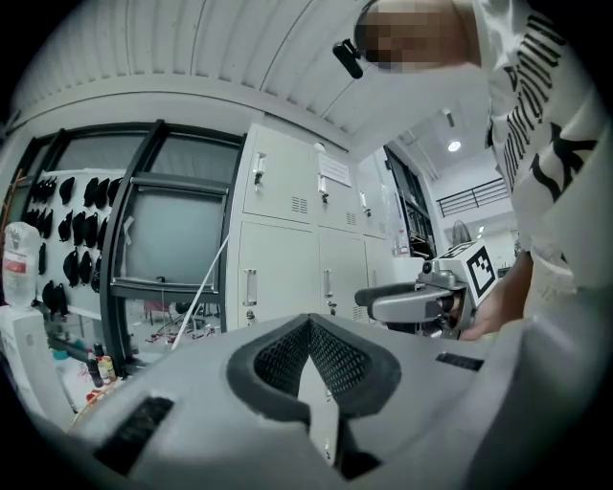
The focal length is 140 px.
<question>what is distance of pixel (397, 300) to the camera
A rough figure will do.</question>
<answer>Estimated at 14 cm.</answer>
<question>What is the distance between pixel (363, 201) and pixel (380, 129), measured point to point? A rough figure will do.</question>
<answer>120 cm</answer>
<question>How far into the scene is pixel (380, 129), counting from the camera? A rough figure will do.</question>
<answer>That's 123 cm.</answer>
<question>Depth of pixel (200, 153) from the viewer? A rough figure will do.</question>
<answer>It's roughly 112 cm from the lens.</answer>
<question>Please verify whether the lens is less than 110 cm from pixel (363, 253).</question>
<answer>yes</answer>
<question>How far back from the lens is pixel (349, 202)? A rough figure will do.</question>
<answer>Depth: 72 cm.</answer>
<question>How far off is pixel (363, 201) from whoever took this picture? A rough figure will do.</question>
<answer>Around 78 cm.</answer>
